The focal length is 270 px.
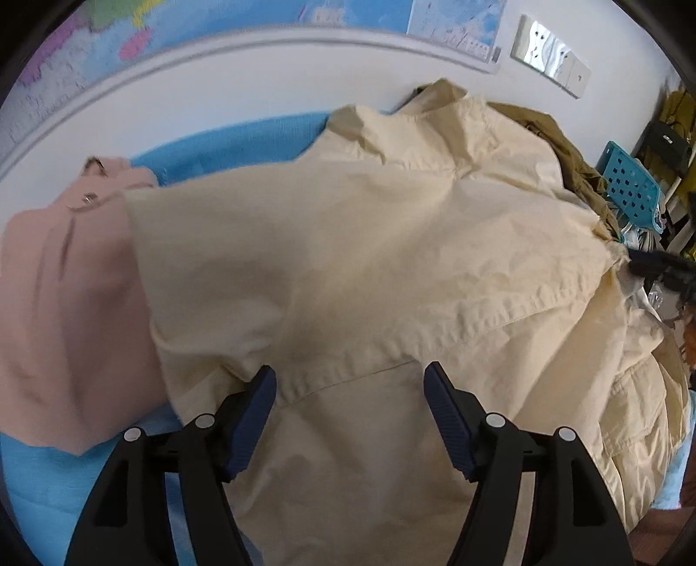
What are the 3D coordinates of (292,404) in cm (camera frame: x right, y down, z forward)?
(-2.4, 4.6, 10.9)

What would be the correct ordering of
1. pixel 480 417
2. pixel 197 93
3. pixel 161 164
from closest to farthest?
pixel 480 417
pixel 197 93
pixel 161 164

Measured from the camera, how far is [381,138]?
0.206 meters

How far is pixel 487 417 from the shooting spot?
0.233ft

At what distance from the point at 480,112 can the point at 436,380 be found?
0.809 feet

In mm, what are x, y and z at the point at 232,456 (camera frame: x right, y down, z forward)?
(-34, 45, 62)

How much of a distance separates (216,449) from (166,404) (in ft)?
0.318

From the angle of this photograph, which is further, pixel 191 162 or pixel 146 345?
pixel 191 162

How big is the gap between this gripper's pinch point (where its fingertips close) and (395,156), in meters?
0.185

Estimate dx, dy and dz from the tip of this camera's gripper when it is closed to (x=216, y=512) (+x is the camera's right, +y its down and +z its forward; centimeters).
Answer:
(-2.9, 1.2, -9.1)

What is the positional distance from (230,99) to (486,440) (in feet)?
1.060

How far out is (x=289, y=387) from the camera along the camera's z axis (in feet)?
0.357

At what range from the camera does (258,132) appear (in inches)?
9.11

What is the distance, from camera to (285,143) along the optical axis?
0.246 metres

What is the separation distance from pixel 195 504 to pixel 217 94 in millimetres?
307

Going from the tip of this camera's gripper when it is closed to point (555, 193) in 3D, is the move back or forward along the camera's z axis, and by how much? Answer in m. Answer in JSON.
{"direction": "forward", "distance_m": 0.077}

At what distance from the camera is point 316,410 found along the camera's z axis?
0.109 meters

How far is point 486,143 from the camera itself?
0.660ft

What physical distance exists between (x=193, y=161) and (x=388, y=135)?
0.657 ft

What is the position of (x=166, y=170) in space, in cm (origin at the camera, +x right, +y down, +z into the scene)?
(-19.3, -13.7, 21.1)

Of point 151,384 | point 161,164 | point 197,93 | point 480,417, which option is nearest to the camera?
point 480,417

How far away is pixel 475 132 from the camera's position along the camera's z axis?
196 millimetres

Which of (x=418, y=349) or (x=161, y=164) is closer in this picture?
(x=418, y=349)

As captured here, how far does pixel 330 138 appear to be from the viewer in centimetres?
22.8

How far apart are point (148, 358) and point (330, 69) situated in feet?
0.996

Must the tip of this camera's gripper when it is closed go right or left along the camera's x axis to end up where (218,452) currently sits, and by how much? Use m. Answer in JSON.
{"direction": "left", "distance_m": 0.038}

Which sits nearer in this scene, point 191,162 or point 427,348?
point 427,348
